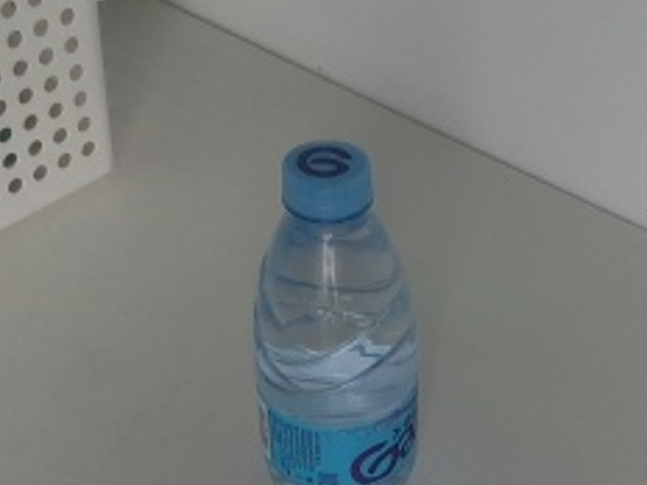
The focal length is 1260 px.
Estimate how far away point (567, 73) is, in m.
0.667
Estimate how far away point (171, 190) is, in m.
0.708
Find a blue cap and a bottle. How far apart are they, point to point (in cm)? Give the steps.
Blue cap: pixel (324, 163), depth ≈ 45.2 cm
Bottle: pixel (338, 352), depth ≈ 46.9 cm
Offset across the image ≈ 6.9 cm
Depth offset = 46.9 - 45.2 = 1.7 cm
Straight-line distance = √(offset across the image² + depth offset²) = √(6.9² + 1.7²) = 7.1 cm
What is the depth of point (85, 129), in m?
0.675
